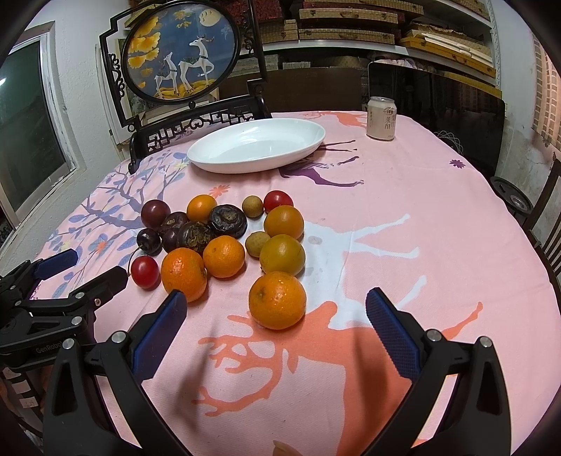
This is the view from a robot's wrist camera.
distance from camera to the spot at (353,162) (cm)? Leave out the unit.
32.0
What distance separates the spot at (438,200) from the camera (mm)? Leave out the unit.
227
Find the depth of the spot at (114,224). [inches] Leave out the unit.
11.0
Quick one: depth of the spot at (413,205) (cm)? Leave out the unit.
22.7
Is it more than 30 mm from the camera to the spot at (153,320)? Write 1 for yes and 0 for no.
1
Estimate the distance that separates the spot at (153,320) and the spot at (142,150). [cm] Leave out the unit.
58.0
